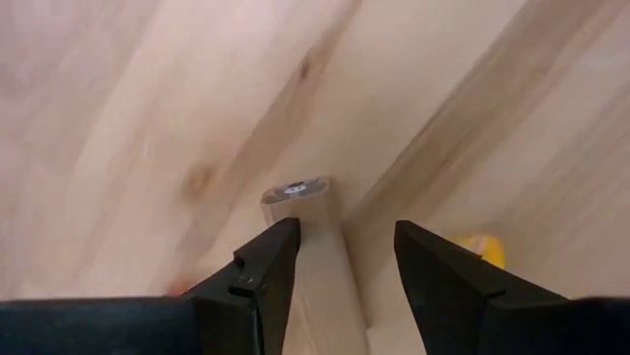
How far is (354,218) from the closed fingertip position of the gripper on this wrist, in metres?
0.021

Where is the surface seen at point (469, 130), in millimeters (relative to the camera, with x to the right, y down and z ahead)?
(57, -19, 120)

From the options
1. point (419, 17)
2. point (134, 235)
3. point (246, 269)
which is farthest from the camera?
point (134, 235)

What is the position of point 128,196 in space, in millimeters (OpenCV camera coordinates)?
(-74, 6, 124)

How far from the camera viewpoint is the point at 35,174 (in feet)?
0.392

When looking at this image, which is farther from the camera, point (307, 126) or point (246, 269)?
point (307, 126)

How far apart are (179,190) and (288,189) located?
43mm

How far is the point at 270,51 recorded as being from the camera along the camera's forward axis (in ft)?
0.356

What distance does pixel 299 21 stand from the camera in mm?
106

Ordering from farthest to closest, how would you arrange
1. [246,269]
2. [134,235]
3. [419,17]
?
[134,235], [419,17], [246,269]

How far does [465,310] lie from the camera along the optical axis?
0.219 feet

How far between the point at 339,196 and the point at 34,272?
5.20 inches

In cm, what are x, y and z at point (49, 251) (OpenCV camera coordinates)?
(-11.1, 2.9, 13.0)

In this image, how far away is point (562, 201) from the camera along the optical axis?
131 mm

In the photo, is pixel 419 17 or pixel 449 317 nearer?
pixel 449 317

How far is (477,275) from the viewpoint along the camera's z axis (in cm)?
6.8

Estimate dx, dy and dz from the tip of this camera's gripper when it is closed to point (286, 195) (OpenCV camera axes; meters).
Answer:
(-0.021, -0.014, 0.003)

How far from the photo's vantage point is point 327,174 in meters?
0.123

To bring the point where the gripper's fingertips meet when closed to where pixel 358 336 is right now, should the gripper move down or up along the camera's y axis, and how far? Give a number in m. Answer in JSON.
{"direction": "down", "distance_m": 0.045}

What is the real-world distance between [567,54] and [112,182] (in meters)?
0.174

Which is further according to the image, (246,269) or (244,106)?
(244,106)

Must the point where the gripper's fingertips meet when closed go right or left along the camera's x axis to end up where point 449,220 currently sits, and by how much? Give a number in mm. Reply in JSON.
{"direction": "right", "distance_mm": 44}

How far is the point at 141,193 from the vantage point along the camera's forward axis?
0.123 meters

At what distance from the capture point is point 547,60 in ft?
0.369

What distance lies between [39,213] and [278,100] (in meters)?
0.105

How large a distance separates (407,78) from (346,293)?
82 mm

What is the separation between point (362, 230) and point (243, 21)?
0.089 m
